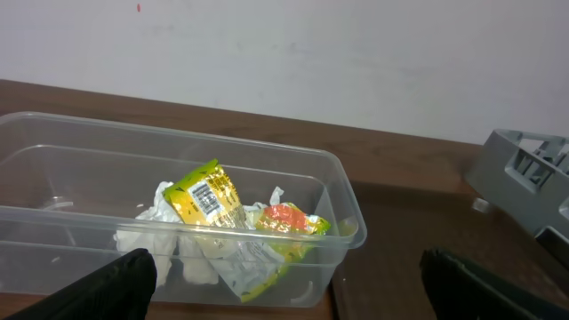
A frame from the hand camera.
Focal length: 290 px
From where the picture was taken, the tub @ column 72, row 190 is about 12 in away.
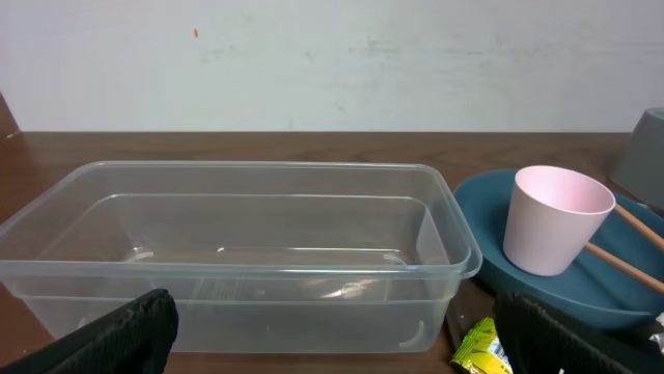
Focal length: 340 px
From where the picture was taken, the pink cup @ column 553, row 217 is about 11 in away.
